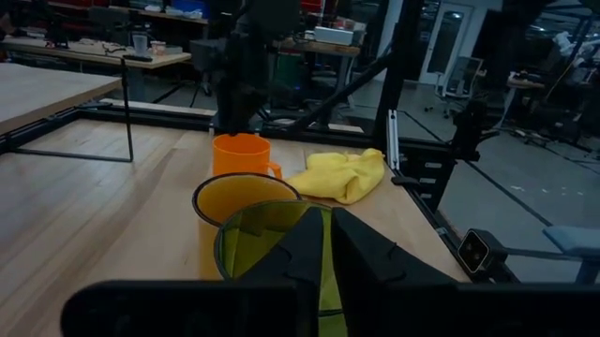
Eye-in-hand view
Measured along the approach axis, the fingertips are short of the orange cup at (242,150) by 35.7cm.
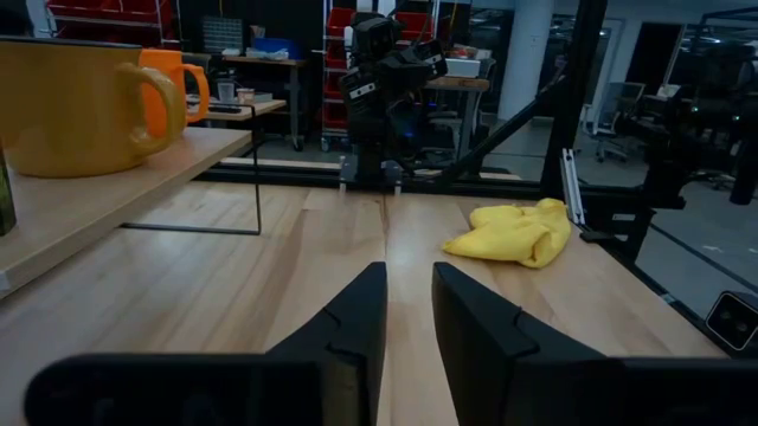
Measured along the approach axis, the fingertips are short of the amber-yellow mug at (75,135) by 18.5cm.
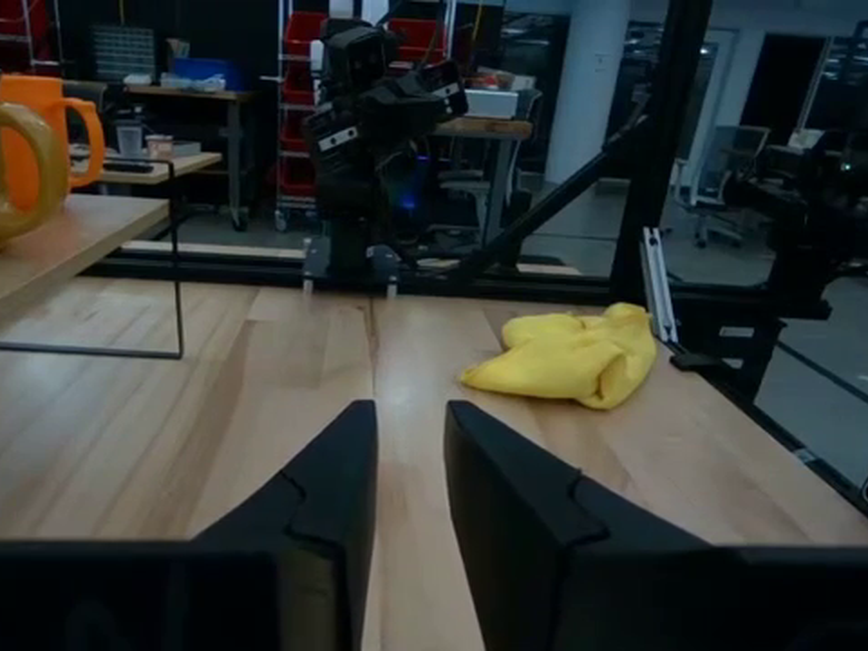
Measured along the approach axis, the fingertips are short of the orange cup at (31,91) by 35.0cm.
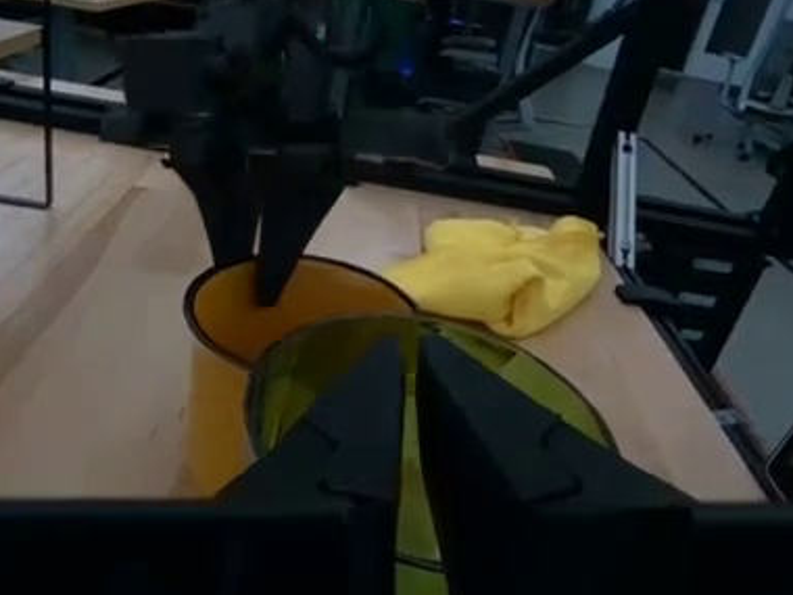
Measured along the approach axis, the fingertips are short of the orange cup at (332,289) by 23.7cm.
